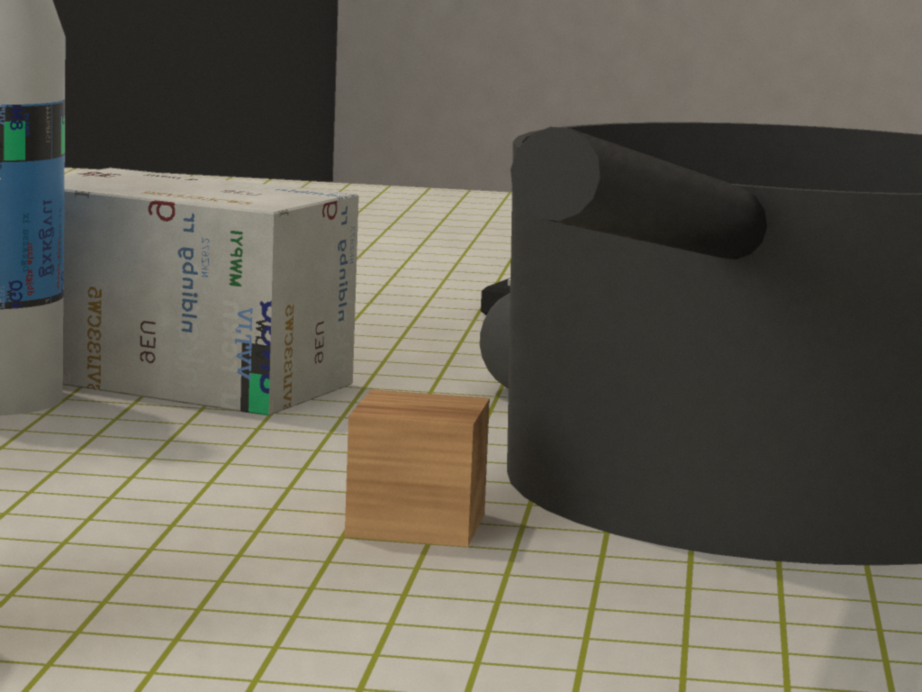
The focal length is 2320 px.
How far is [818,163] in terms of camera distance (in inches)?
34.65

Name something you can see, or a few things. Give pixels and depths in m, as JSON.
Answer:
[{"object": "cube", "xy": [417, 468], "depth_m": 0.712}]

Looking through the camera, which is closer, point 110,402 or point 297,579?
point 297,579

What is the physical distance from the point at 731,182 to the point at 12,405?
11.13 inches

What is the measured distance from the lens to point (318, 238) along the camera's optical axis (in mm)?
895

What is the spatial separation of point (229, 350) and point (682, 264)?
0.23 m

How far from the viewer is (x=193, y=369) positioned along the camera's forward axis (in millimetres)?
887

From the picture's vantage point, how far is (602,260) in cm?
72.3

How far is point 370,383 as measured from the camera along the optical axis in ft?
3.09

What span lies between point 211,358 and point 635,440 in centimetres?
21.9

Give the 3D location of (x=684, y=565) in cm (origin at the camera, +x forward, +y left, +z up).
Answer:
(70.5, -6.8, -6.7)

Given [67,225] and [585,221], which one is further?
[67,225]

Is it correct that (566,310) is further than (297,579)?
Yes

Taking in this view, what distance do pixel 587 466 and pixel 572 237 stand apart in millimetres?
73

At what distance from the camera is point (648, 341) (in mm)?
716

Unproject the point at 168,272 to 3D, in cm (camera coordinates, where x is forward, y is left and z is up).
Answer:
(88.5, 11.1, 2.8)

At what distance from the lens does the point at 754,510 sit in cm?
71.1

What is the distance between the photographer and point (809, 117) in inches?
148.46
